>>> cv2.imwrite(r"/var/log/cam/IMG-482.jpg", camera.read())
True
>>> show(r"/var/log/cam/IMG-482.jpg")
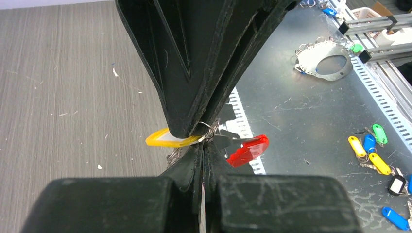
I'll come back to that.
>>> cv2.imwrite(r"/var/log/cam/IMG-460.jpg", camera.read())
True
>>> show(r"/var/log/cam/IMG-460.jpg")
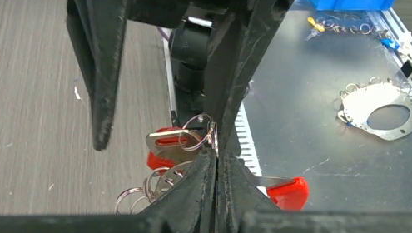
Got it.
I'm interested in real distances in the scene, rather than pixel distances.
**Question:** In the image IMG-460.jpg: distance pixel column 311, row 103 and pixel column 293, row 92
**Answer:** About 1.6 in

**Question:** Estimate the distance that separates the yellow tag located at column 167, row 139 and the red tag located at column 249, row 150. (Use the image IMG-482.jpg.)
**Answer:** About 3.5 in

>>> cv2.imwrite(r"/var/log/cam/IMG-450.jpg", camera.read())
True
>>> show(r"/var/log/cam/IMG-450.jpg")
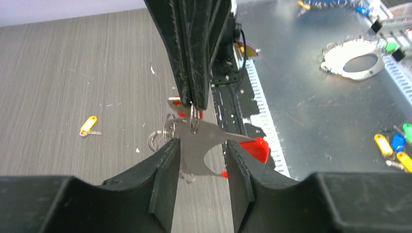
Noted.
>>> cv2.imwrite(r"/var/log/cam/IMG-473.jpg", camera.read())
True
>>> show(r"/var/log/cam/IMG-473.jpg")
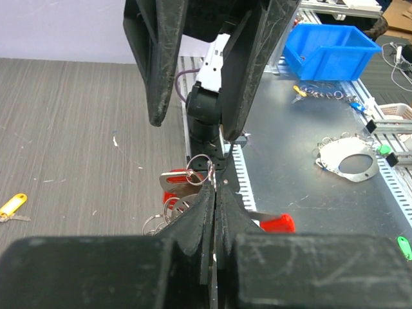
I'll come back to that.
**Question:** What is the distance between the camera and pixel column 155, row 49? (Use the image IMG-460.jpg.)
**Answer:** About 27.3 in

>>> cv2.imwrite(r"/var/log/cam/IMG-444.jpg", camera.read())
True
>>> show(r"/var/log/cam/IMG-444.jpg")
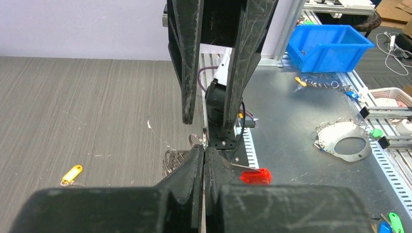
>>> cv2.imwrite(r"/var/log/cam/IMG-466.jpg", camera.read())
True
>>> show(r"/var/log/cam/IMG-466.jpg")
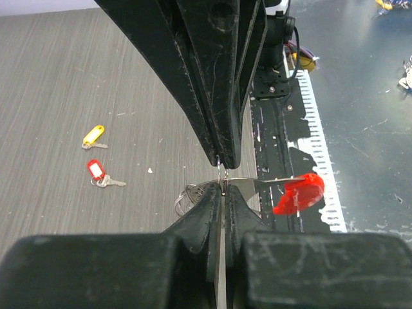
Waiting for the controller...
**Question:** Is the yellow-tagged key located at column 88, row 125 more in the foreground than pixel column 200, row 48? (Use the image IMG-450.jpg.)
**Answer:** No

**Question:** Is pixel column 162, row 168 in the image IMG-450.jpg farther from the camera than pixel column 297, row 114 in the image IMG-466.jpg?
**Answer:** No

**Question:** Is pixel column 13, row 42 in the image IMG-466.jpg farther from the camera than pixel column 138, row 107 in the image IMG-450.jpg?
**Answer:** Yes

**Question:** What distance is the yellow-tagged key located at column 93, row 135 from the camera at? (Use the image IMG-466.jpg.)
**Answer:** About 22.2 in

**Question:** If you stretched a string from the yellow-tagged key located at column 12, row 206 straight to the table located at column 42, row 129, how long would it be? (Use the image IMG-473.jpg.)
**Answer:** About 7.3 in

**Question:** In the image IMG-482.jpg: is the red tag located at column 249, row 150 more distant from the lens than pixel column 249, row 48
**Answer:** Yes

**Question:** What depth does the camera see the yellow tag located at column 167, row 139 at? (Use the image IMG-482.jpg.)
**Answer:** About 5.1 in

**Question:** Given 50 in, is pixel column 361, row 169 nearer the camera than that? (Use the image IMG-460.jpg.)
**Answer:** Yes

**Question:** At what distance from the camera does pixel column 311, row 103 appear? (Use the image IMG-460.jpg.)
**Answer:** About 26.1 in

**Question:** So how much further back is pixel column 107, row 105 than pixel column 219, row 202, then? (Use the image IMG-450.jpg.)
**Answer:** About 4.7 in

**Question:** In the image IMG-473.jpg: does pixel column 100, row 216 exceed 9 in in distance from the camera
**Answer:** Yes

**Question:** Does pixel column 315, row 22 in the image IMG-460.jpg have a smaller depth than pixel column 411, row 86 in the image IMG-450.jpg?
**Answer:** No

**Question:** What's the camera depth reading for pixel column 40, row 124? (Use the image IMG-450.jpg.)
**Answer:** About 20.6 in

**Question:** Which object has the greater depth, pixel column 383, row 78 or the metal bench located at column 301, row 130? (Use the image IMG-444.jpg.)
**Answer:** Pixel column 383, row 78

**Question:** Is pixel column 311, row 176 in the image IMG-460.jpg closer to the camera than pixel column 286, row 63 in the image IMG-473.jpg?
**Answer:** Yes

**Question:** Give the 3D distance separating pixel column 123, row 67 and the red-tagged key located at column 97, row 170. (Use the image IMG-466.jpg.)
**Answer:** About 10.5 in

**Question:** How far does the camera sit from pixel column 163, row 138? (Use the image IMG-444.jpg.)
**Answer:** About 24.3 in

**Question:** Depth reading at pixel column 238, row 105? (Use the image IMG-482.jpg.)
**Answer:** About 19.2 in

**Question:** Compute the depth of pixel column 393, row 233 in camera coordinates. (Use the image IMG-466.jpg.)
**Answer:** About 15.6 in

